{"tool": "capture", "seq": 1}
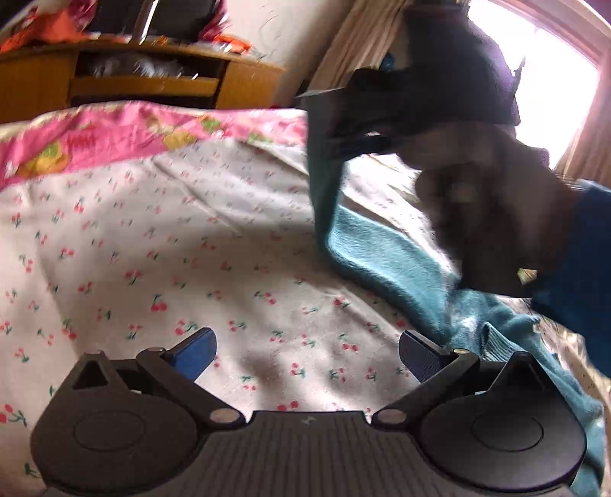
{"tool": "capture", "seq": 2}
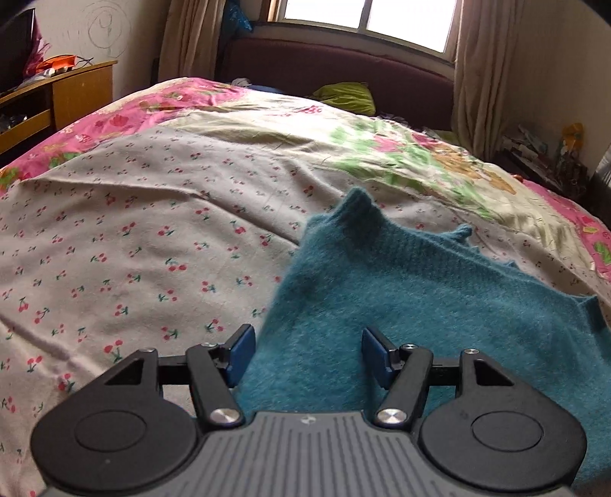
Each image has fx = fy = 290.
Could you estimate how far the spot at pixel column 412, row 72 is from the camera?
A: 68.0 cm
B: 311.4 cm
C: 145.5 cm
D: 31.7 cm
C
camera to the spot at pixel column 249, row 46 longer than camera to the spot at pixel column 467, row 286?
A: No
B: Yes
B
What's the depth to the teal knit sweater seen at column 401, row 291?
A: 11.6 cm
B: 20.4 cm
B
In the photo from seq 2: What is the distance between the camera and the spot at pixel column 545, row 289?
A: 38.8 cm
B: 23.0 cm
B
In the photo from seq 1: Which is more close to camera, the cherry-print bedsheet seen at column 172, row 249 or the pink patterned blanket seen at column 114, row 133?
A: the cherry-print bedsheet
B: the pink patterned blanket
A
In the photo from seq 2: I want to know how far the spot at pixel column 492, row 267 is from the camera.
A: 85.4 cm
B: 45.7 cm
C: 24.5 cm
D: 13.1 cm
C
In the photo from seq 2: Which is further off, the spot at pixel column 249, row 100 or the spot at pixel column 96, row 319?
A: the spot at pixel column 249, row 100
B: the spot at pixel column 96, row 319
A
